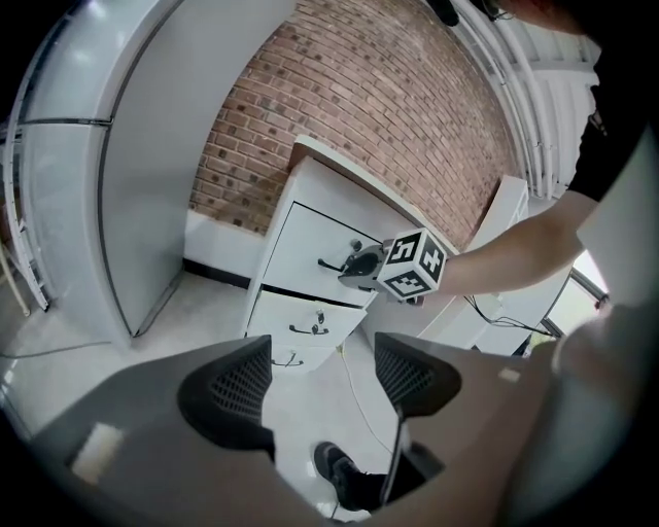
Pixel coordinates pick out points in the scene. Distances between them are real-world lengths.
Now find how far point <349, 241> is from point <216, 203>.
roughly 29.2 inches
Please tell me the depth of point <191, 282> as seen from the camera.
About 28.0 inches from the camera.
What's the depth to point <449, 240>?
Approximately 49.0 inches.
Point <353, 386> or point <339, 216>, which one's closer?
Point <339, 216> sits closer.
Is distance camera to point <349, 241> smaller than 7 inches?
No
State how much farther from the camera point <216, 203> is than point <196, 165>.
About 6.8 inches further away.
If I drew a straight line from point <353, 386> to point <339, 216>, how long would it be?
Roughly 31.9 inches.
